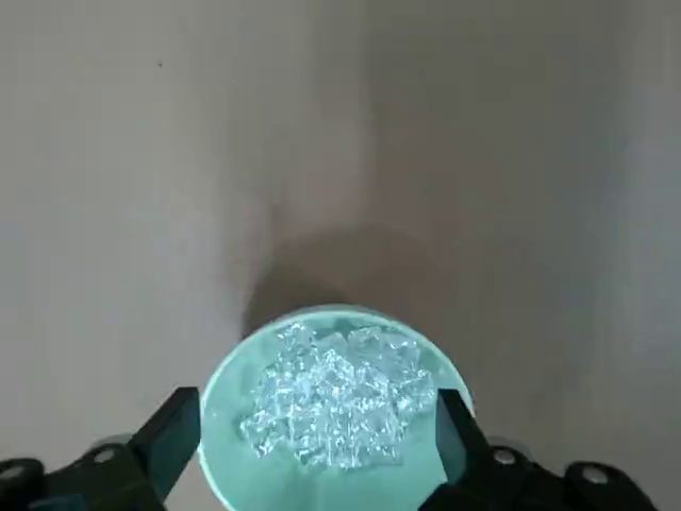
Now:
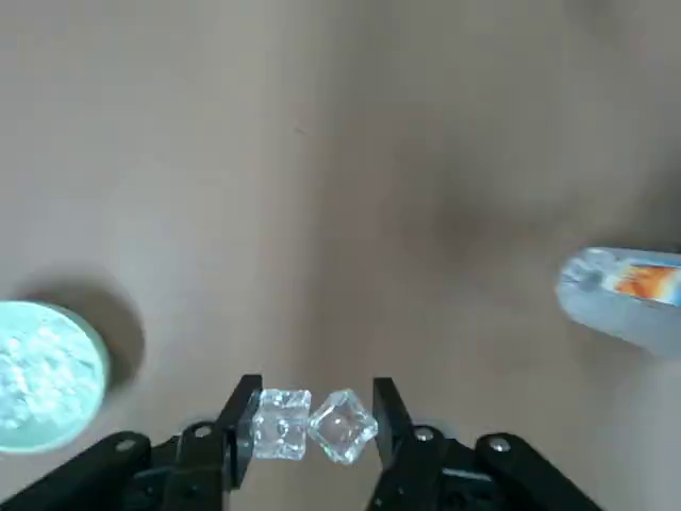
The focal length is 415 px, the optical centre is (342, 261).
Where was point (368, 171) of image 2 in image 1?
out of view
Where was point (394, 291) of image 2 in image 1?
out of view
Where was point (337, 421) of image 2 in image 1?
moved
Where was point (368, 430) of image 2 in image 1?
moved
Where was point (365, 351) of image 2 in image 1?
out of view
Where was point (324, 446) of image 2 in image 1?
moved
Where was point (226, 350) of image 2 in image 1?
[619, 344]
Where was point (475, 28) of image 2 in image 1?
out of view
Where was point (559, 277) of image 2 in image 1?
out of view
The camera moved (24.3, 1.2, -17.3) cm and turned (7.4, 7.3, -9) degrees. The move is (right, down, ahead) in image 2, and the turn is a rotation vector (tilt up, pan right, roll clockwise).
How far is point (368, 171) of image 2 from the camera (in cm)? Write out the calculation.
Same point in image 1: out of view, so can't triangulate
Depth by eye ≈ 42.6 cm
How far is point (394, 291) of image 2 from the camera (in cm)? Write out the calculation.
Same point in image 1: out of view, so can't triangulate
Depth by eye ≈ 44.2 cm
